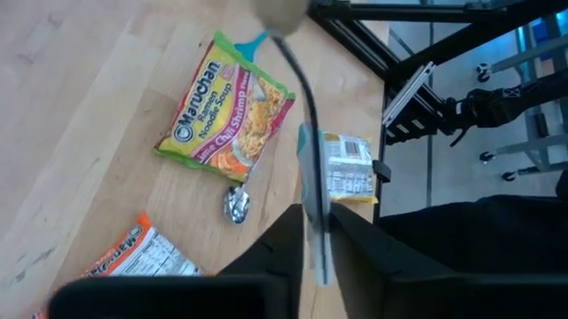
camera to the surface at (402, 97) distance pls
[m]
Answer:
0.60 meters
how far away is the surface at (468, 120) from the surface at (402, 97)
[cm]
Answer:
25 centimeters
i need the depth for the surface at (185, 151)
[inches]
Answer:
12 inches
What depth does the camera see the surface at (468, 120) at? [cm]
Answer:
72 centimeters
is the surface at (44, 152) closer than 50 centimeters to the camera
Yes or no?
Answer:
yes
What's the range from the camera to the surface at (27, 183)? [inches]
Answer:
10 inches
